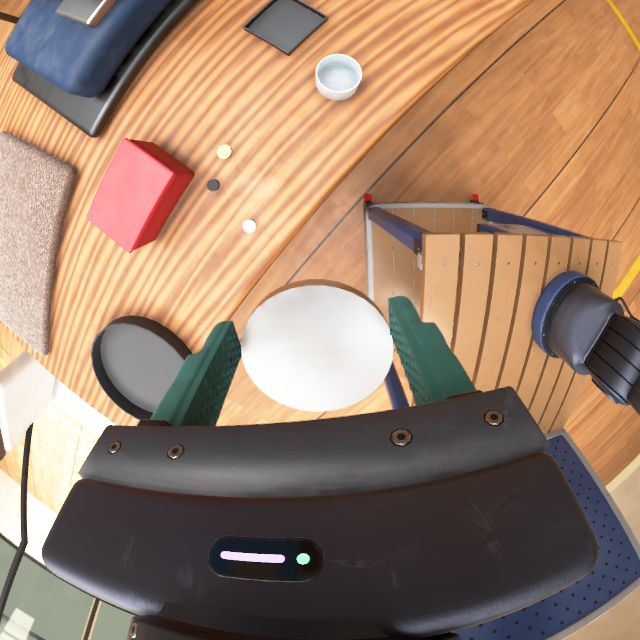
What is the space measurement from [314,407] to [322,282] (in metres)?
0.077

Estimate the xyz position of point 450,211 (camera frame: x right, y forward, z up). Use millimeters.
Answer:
(522, 1086, 434)

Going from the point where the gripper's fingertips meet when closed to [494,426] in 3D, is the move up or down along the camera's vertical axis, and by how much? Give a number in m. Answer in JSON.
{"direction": "down", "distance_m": 0.019}

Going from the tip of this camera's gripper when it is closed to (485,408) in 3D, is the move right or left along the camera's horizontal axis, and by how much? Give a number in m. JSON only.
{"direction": "right", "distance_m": 0.040}

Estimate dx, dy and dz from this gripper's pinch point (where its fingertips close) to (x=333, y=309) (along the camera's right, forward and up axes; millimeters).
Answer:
(11, -9, 8)

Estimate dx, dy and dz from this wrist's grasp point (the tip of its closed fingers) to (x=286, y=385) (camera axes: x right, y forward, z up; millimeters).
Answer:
(-14, 14, -34)

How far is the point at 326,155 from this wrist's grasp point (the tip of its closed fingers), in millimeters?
425

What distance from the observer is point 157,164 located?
37.5 centimetres

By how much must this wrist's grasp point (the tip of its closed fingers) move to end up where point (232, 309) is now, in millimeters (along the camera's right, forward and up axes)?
(-172, 443, 24)

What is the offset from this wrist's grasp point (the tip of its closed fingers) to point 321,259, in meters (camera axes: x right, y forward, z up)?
(0.011, 1.187, 0.273)

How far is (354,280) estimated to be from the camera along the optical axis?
1384mm

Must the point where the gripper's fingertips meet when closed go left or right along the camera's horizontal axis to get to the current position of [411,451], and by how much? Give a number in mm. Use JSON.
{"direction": "right", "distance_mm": 22}

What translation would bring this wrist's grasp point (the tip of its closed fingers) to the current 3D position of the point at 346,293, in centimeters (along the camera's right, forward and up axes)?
(1.6, -1.3, 1.5)

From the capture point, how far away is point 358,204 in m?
1.232

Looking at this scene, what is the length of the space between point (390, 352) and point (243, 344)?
0.077 m

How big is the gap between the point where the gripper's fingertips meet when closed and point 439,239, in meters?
0.406

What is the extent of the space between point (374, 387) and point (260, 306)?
7.7cm

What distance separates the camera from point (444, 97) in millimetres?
1004

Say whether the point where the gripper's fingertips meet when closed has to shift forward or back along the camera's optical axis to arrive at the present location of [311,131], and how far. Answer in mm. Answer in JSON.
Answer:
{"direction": "forward", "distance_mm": 296}

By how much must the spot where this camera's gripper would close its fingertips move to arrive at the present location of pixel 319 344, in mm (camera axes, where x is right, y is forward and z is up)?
(4, 0, -9)
